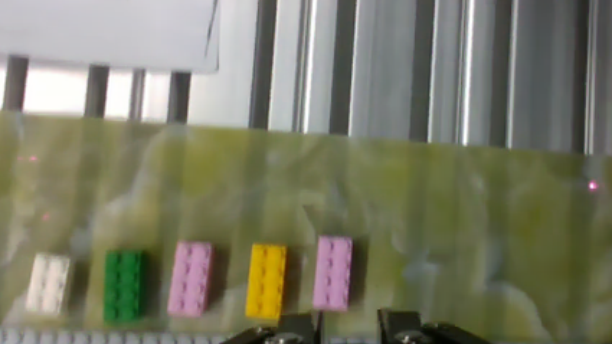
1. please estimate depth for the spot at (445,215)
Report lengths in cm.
31.5 centimeters, roughly.
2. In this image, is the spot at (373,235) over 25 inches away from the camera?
no
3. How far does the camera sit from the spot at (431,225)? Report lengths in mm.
It's 315 millimeters away.
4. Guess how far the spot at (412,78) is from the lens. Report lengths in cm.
Depth: 32.1 centimeters.
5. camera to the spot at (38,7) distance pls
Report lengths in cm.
Looks like 33.0 centimeters.
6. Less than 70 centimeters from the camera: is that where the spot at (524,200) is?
yes
